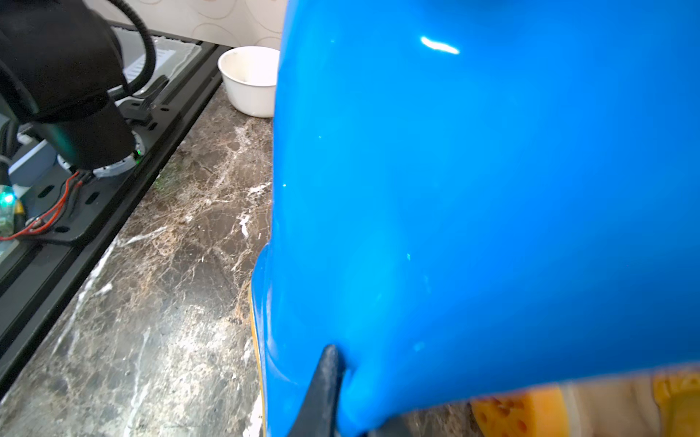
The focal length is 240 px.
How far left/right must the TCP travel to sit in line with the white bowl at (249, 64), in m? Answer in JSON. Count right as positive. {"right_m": -0.161}
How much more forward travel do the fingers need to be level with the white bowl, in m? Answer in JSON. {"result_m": 0.381}
